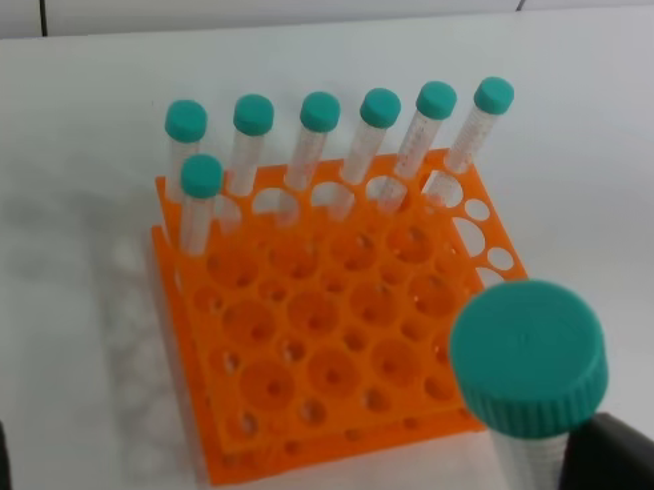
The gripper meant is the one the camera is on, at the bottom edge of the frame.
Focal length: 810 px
What lateral correction lines the TCP up with the test tube at (185, 124)?
A. right: 4.2 cm B. left: 4.2 cm
B
The test tube at (185, 124) — how far ahead of the fingertips along the approach axis?
A. 7.8 cm B. 12.4 cm C. 31.0 cm D. 19.6 cm
C
